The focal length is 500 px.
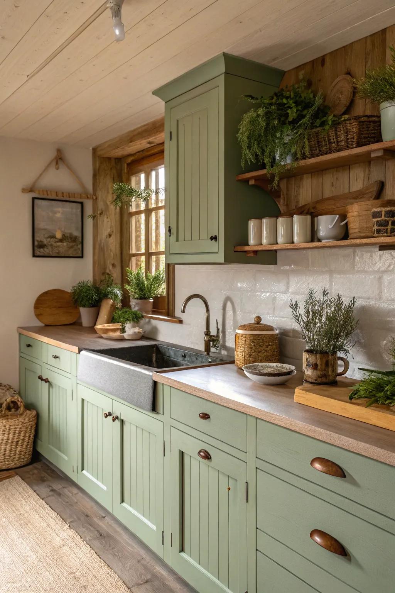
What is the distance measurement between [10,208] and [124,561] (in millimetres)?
2663

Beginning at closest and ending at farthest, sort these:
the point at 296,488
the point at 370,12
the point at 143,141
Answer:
1. the point at 296,488
2. the point at 370,12
3. the point at 143,141

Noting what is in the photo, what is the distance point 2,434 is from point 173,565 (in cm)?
173

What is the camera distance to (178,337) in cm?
323

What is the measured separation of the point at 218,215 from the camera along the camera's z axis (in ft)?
7.67

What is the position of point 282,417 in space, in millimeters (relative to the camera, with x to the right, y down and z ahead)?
(268, 378, 1556)

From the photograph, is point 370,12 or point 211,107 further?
point 211,107

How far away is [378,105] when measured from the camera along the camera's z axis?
78.5 inches

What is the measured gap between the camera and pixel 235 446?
5.86 feet

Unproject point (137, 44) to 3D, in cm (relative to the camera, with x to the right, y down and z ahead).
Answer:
(-28, -115, 228)

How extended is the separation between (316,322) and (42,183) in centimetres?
281

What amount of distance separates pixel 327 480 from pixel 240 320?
135 centimetres

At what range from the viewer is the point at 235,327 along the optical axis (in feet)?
9.04

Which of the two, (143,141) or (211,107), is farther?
(143,141)

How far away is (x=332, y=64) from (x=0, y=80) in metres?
1.76

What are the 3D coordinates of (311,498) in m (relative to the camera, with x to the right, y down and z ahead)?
(0.34, 0.60, 1.48)

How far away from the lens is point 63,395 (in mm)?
3217

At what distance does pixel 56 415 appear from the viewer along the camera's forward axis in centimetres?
333

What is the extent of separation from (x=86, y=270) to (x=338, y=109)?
2.62m

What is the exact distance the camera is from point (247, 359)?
232cm

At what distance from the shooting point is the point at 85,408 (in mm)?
2965

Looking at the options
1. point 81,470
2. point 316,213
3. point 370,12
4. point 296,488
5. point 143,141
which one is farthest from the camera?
point 143,141

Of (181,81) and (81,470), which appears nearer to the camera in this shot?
(181,81)
